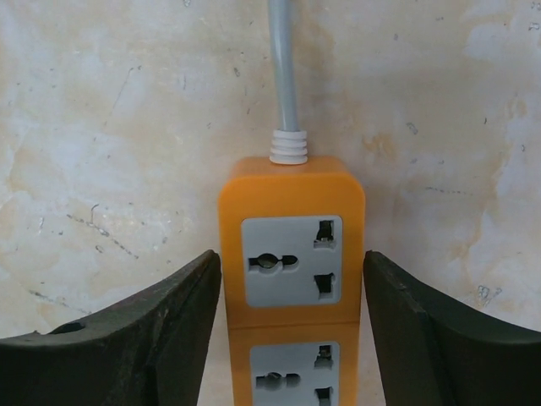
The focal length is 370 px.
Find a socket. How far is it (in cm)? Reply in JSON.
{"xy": [292, 244], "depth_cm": 12.2}
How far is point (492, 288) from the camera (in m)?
0.170
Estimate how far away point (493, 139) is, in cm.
15.0
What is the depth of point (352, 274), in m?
0.128
